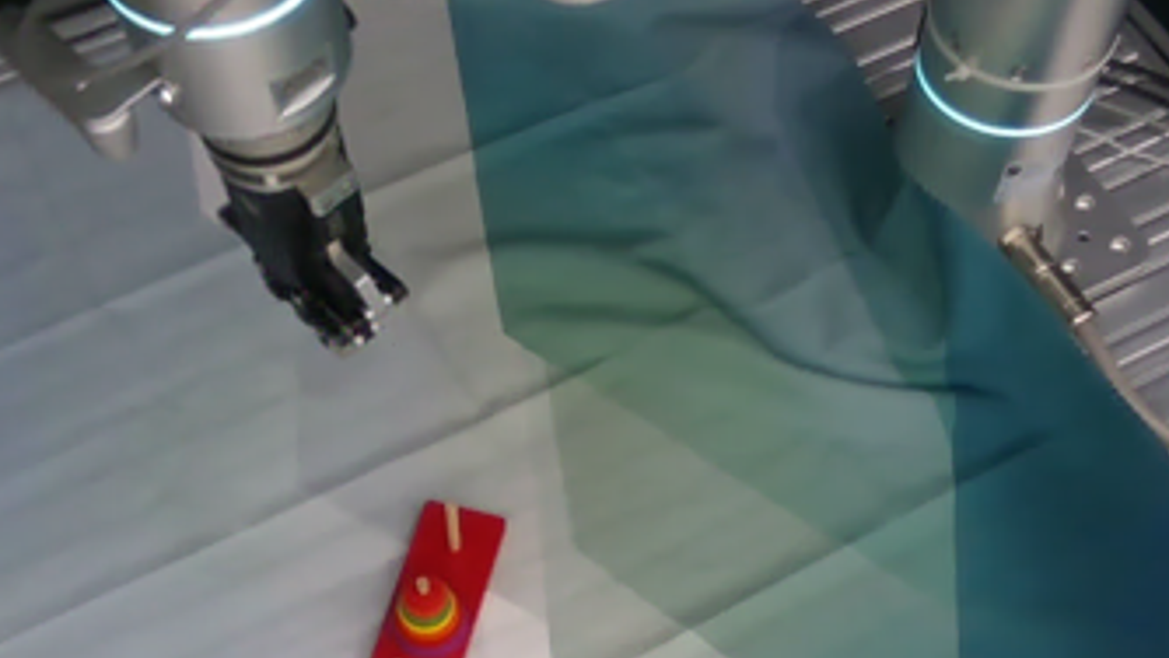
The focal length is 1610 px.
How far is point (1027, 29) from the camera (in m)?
1.006
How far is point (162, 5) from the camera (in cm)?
66.5
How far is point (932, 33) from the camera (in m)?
1.069
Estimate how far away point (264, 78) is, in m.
0.712
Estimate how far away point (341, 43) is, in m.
0.744
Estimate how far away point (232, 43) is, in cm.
69.4
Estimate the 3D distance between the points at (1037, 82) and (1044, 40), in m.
0.038
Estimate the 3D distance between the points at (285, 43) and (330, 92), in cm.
4.8
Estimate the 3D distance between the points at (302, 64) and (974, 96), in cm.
52.3
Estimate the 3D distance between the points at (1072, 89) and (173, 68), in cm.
61.9
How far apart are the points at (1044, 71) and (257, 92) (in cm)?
55.0
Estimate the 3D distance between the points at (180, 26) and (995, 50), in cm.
56.3
